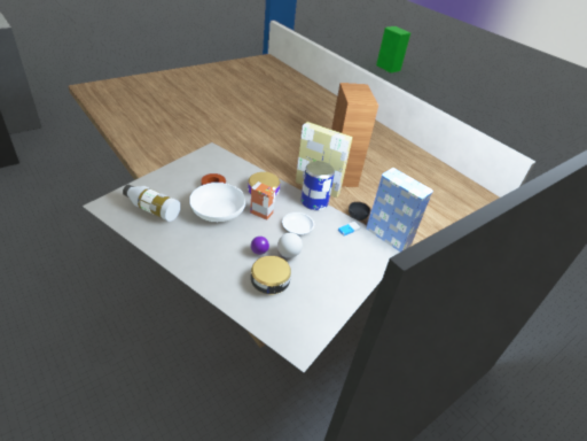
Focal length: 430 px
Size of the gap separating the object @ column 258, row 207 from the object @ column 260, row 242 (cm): 9.1
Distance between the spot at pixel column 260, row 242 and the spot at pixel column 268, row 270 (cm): 7.9
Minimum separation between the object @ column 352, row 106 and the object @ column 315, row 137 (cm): 1.8
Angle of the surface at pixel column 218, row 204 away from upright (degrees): 90
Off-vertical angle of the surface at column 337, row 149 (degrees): 0
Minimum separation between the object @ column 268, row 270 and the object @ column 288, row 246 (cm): 2.0
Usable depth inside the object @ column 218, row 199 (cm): 3.2
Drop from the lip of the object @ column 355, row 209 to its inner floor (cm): 1.7
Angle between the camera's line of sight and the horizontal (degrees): 40
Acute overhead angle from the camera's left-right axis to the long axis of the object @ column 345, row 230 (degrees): 33
